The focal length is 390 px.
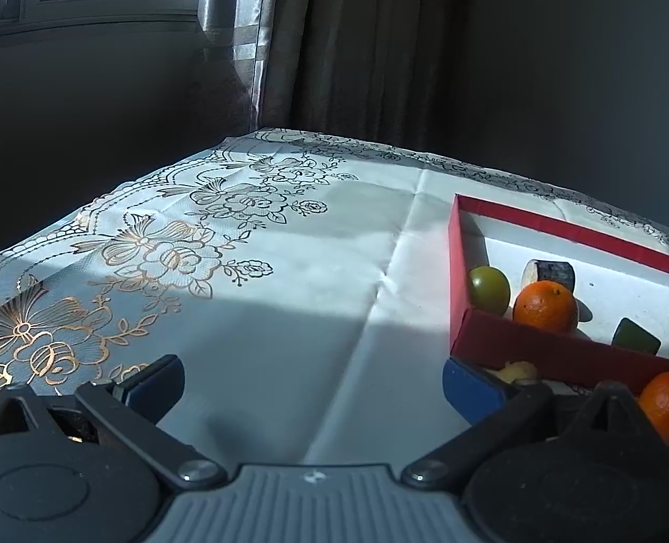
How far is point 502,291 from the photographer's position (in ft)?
0.718

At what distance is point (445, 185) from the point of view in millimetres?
470

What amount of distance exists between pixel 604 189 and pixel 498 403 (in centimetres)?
134.1

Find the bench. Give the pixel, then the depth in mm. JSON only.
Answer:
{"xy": [272, 308], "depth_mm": 228}

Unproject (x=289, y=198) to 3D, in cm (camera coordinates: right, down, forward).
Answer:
(-4.3, -7.1, 37.3)

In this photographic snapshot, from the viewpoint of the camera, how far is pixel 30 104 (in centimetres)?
48.5

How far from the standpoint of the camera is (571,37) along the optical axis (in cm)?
93.9

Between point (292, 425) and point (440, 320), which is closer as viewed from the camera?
point (292, 425)

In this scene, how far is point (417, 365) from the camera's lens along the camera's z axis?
20.3 centimetres

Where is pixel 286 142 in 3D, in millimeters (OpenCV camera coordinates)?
(-76, -206, 597)

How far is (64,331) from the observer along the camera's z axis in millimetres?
178

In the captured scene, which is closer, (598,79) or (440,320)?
(440,320)

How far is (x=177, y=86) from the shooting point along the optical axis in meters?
0.683

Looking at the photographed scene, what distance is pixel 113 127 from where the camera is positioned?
0.626m

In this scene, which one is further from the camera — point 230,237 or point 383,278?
point 230,237

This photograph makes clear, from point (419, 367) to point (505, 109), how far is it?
1238mm

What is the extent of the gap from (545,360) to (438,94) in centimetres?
117.2

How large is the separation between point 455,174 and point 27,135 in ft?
2.356
